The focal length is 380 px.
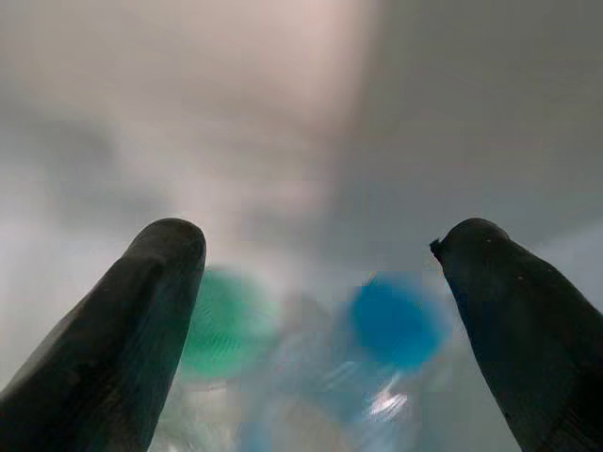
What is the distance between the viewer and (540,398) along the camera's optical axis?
2.61 inches

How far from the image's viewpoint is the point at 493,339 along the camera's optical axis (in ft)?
0.260

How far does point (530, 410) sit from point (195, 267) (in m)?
0.075

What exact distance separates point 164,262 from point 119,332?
0.066ft

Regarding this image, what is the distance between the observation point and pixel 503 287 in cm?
7.6

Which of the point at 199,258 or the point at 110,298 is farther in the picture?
the point at 199,258

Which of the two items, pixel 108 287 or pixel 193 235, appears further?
pixel 193 235

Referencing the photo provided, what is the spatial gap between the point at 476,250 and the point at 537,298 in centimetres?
2.0

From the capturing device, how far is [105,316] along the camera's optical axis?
6.0 centimetres

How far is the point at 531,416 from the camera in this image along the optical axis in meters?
0.069

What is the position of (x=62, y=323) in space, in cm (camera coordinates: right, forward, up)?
(-3.9, 6.2, -1.7)

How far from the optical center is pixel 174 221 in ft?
0.300

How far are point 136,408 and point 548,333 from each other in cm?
7.0

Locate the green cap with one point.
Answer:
(221, 322)

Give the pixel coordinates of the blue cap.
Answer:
(396, 320)

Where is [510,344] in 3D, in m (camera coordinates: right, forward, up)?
(0.040, 0.073, -0.024)

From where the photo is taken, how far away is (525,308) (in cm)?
6.9

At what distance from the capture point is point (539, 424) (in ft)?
0.220
